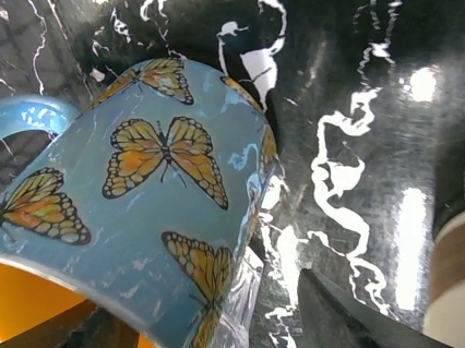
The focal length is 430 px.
The horizontal offset in the image from the tool tip to the butterfly mug @ 131,215 is 0.024m left.
The butterfly mug @ 131,215 appears at a camera distance of 0.119m.
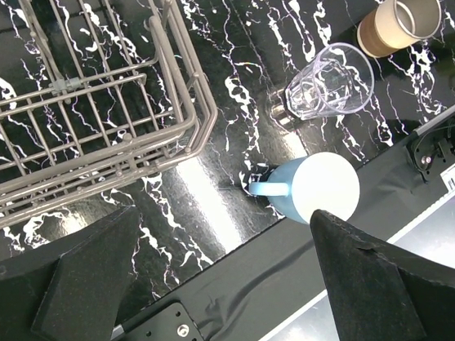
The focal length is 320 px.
The horizontal offset in the image from the tool tip to the blue mug @ 319,181 is 0.098m right.
The blue mug @ 319,181 appears at a camera distance of 0.340m.
